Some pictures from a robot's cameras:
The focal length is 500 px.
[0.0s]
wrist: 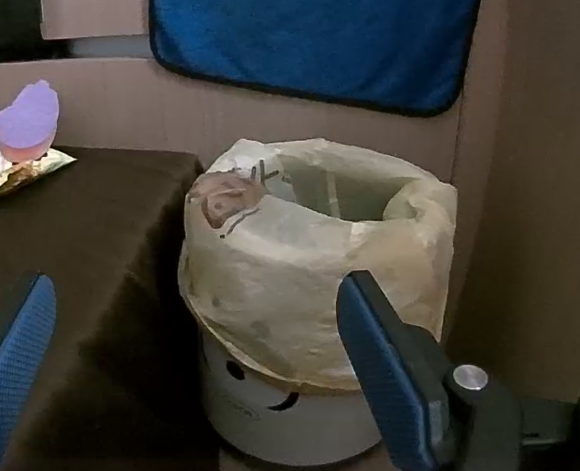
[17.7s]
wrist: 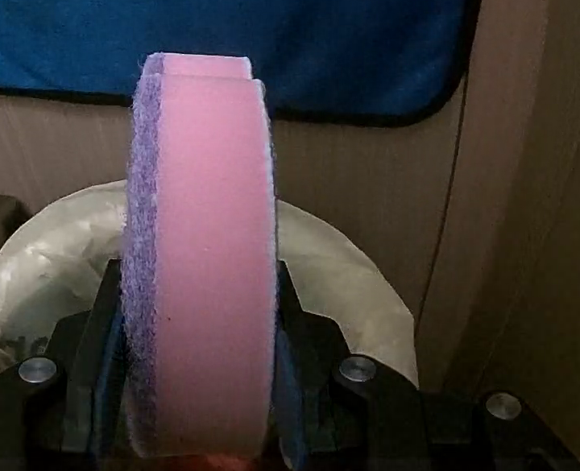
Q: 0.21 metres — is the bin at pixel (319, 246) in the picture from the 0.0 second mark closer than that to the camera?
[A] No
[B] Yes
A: [A]
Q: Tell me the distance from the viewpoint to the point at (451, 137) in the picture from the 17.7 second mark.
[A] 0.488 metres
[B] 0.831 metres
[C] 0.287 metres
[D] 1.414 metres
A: [C]
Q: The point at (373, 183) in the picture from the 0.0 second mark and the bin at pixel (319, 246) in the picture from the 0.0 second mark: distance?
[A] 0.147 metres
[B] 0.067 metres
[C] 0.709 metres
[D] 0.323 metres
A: [A]
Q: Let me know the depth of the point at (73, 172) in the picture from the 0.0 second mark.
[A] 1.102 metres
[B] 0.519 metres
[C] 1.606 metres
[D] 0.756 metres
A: [B]
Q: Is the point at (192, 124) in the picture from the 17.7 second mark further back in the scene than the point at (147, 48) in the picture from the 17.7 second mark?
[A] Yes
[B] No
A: [B]
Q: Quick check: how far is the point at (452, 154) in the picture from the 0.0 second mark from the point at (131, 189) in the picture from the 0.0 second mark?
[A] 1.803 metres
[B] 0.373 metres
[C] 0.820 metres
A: [B]
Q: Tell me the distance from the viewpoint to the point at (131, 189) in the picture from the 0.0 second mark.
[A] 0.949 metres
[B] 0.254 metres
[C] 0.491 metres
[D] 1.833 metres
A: [C]
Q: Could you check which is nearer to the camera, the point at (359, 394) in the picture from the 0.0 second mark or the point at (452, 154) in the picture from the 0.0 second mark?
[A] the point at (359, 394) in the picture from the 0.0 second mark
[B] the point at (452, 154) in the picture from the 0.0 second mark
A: [A]
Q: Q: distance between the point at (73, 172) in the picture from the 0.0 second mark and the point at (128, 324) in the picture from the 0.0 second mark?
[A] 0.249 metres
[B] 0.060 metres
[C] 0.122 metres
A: [A]
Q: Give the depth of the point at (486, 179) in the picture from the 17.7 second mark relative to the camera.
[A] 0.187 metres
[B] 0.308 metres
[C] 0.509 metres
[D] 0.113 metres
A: [B]
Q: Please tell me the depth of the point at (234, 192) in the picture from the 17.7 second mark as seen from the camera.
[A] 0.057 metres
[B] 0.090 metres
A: [B]
